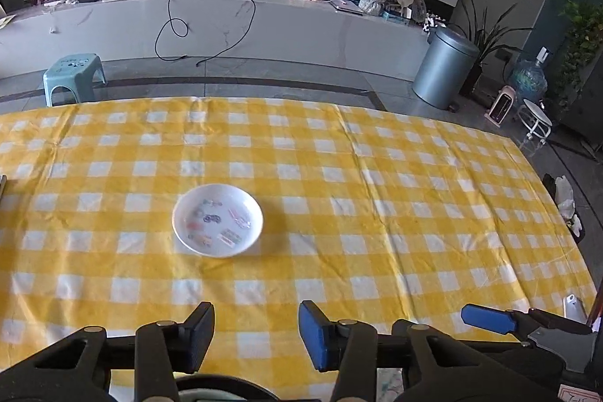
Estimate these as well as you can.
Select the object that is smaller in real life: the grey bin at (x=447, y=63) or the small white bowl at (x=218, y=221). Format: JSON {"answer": "small white bowl"}
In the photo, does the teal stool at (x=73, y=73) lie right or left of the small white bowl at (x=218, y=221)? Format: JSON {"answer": "left"}
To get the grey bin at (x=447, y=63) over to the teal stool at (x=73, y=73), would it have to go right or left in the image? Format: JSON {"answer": "left"}
